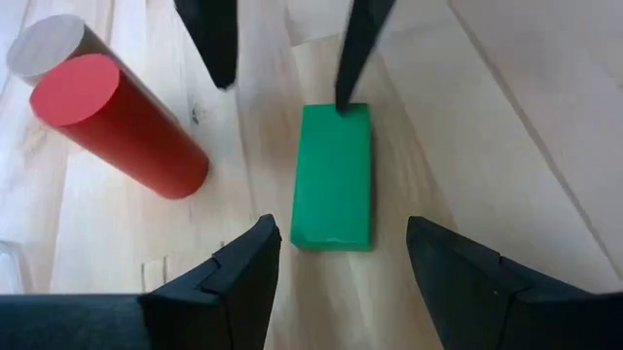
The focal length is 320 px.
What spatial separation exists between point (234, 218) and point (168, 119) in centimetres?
4.9

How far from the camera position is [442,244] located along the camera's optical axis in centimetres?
8.2

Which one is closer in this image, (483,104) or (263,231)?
(263,231)

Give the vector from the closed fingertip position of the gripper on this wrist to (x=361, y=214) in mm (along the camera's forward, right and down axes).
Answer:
(6, 7, -6)

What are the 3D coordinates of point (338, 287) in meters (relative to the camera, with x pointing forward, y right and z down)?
(0.120, 0.009, 0.041)

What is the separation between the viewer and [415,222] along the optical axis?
10.1 cm

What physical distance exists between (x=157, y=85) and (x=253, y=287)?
152 millimetres

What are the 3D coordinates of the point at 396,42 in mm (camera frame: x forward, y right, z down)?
(163, 43, -71)

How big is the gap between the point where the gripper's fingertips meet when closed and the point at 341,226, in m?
0.005

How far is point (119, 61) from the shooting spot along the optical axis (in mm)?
129

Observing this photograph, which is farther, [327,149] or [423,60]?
[423,60]

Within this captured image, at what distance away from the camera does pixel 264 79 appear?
168 mm

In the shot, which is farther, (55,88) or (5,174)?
(5,174)

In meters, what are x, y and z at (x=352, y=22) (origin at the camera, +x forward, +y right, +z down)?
(0.102, 0.013, -0.051)

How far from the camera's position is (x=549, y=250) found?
0.113 metres

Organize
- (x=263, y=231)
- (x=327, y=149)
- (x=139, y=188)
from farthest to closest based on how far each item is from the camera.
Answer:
(x=139, y=188) → (x=327, y=149) → (x=263, y=231)

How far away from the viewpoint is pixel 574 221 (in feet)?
0.377

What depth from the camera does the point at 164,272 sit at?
0.133 metres

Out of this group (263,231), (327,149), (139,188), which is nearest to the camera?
(263,231)

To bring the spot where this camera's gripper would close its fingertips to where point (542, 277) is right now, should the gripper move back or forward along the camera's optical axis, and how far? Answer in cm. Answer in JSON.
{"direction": "back", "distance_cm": 4.6}

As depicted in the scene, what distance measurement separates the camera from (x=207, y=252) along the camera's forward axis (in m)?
0.134

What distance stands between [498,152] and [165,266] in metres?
0.149

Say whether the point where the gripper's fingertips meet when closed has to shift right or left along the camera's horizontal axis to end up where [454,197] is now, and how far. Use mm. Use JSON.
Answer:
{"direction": "right", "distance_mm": 46}

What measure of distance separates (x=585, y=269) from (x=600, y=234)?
15 millimetres

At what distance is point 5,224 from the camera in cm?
15.8

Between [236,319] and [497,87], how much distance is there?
145mm

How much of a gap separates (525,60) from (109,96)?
0.172 metres
